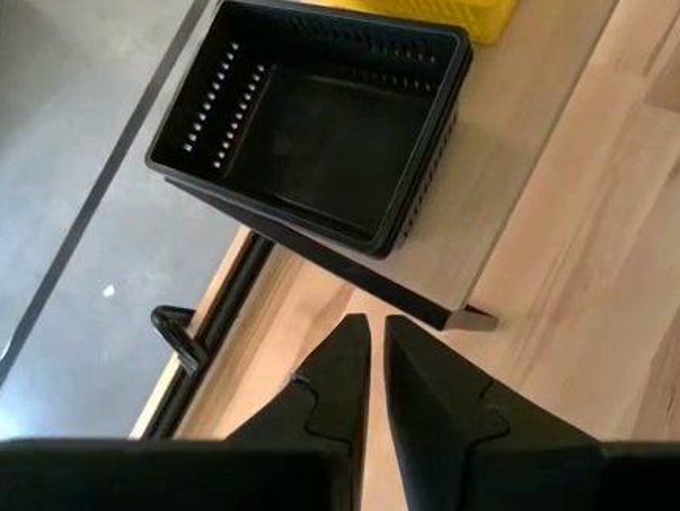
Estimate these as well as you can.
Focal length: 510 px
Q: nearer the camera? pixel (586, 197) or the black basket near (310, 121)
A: The black basket near (310, 121) is closer.
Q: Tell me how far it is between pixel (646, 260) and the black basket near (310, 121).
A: I get 10.4 inches.
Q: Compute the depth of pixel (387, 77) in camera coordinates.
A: Estimated at 12.1 inches.
